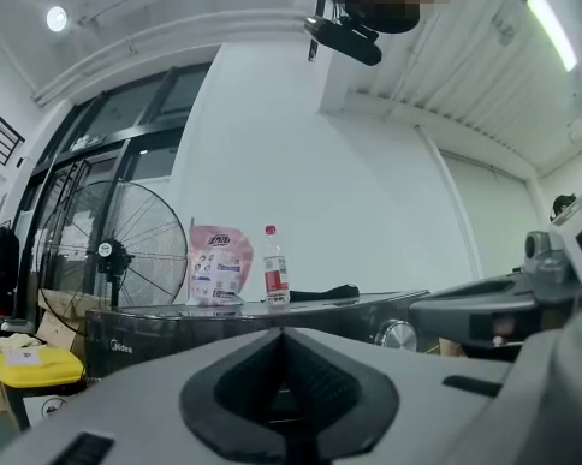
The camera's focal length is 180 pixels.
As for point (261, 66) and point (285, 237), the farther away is point (261, 66).
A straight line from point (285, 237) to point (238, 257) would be 0.53 m long.
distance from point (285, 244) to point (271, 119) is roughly 1.06 m
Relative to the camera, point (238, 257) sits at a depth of 0.53 m.
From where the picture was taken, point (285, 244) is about 1.03 m away.
